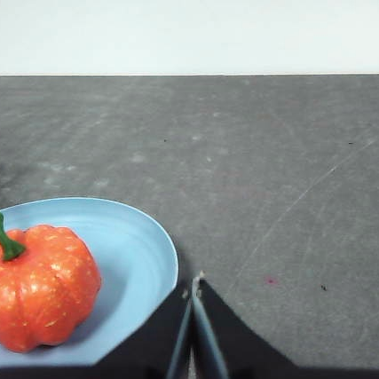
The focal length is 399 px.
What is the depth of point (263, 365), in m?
0.079
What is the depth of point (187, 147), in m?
0.489
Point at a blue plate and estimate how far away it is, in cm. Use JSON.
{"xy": [128, 240], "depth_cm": 33.4}
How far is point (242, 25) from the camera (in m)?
0.687
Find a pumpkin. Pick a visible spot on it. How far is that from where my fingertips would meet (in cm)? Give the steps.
Where the fingertips would meet: pixel (192, 289), depth ≈ 13.4 cm
Pumpkin: pixel (31, 286), depth ≈ 22.8 cm
Forward = object depth - fingertip depth = 22.8 - 13.4 = 9.4 cm
Right of the fingertips ≈ -9.1 cm
Down from the fingertips ≈ 1.6 cm
Total distance = √(forward² + right² + down²) = √(9.4² + (-9.1)² + 1.6²) = 13.2 cm
